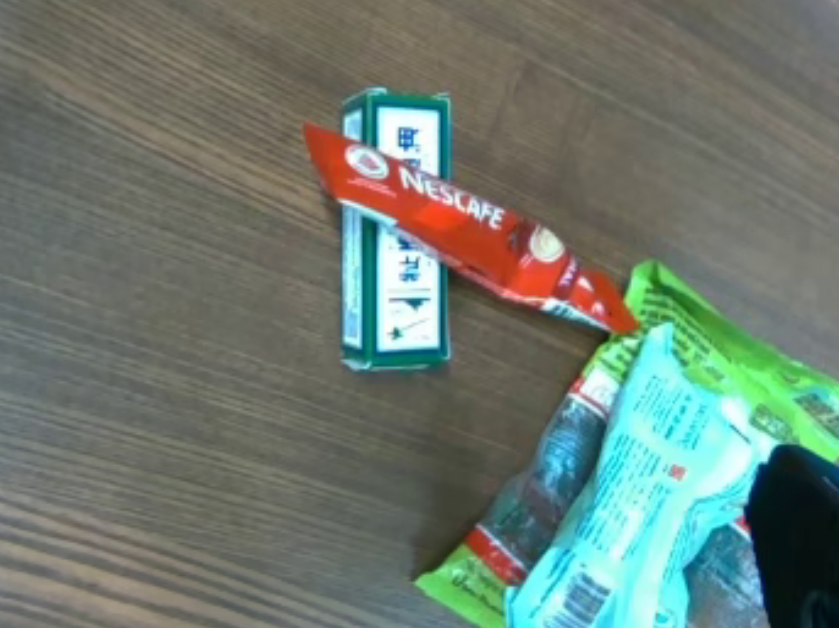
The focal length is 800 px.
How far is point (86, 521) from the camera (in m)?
0.264
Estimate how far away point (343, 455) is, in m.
0.294
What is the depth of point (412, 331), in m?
0.273
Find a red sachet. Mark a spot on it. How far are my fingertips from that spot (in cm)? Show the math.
Where the fingertips would meet: pixel (354, 490), depth: about 9.5 cm
Red sachet: pixel (487, 243), depth: about 28.3 cm
Forward = object depth - fingertip depth = 28.3 - 9.5 = 18.8 cm
Right of the fingertips: about 4.5 cm
Down from the fingertips: about -2.2 cm
Distance = sqrt(forward^2 + right^2 + down^2) = sqrt(18.8^2 + 4.5^2 + (-2.2)^2) = 19.5 cm
